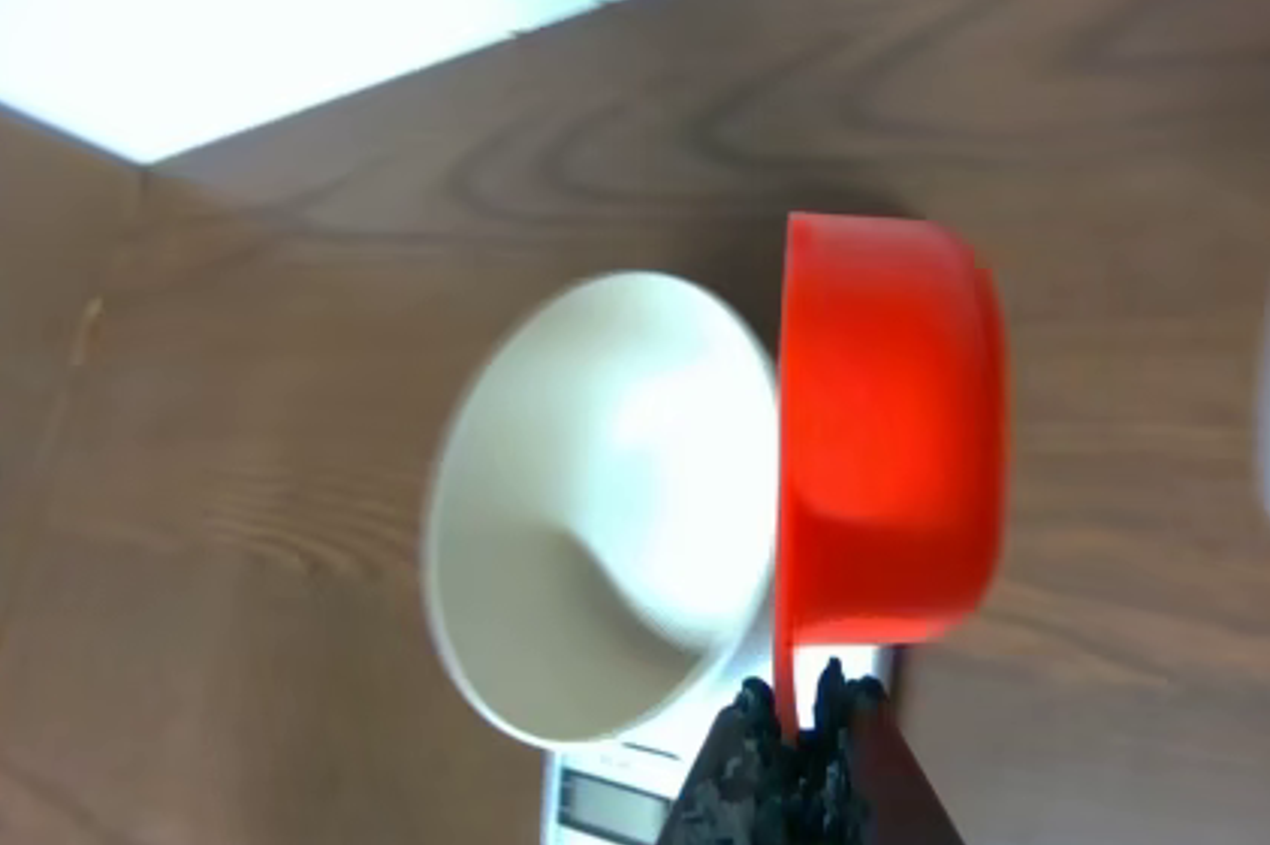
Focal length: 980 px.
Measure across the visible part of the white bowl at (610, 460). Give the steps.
True span ≈ 16.4 cm
Edge pixels: (600, 279), (600, 737)
Span in the image = 737 - 279 = 458 px
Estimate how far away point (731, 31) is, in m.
0.51
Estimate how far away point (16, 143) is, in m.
0.85
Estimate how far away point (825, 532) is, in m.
0.09
